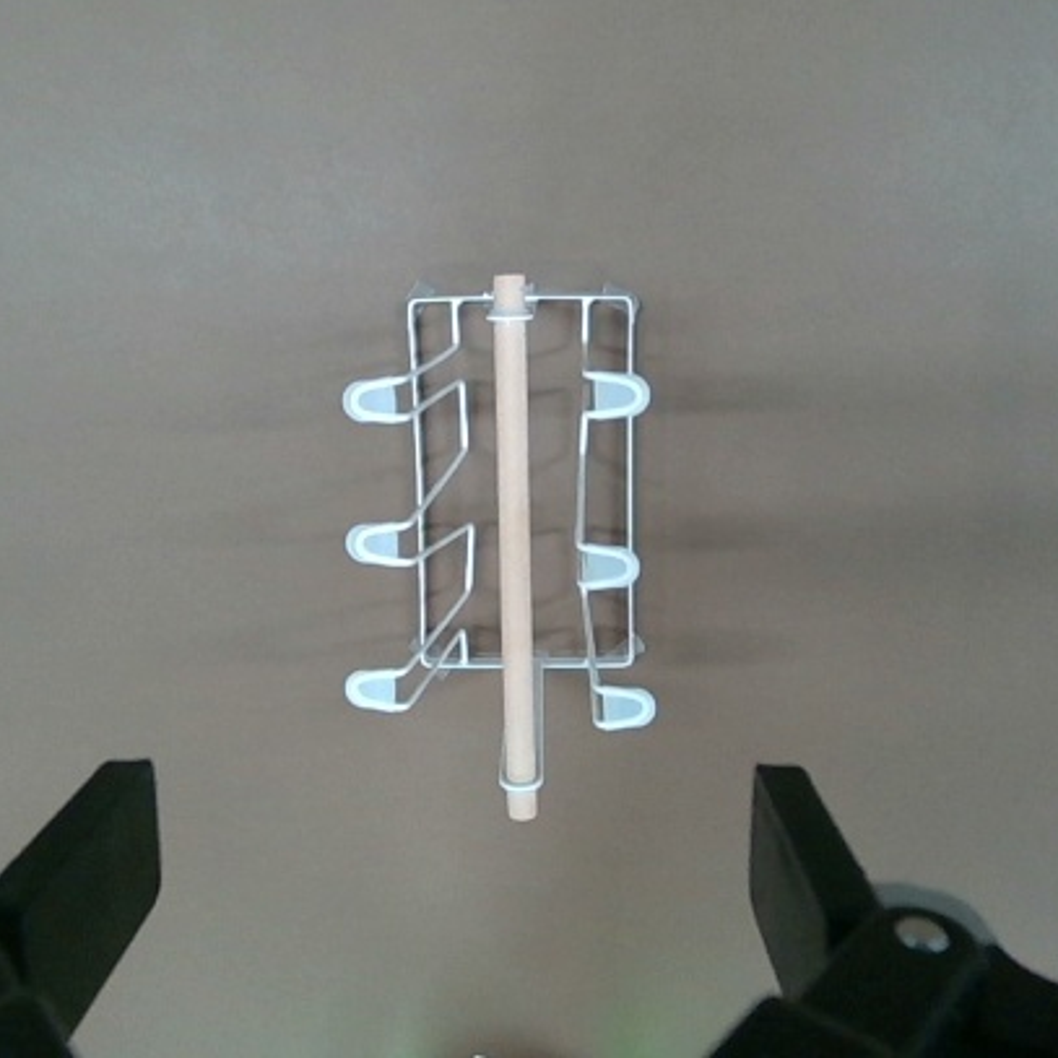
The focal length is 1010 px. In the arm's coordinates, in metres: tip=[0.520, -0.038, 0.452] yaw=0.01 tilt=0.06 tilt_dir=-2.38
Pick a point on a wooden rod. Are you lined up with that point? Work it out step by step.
Wooden rod: pixel (513, 284)
Going straight down, the gripper lands at: (521, 506)
Offset right in the image ≈ -0.002 m
Offset up in the image ≈ 0.096 m
Image right, in the arm's axes = (cos(yaw), sin(yaw)) = (cos(0.01), sin(0.01)) = (1.000, 0.010)
Image up, in the arm's axes = (-sin(yaw), cos(yaw)) = (-0.010, 1.000)
Move = offset right · image right + offset up · image up = -0.002 · (1.000, 0.010) + 0.096 · (-0.010, 1.000) = (-0.003, 0.096) m
Target = tip + move = (0.520, -0.038) + (-0.003, 0.096) = (0.517, 0.058) m
Length of the move = √((-0.003)² + 0.096²) = 0.096 m
Lined up (within 0.02 m)? 0.096 ≥ 0.02, so no
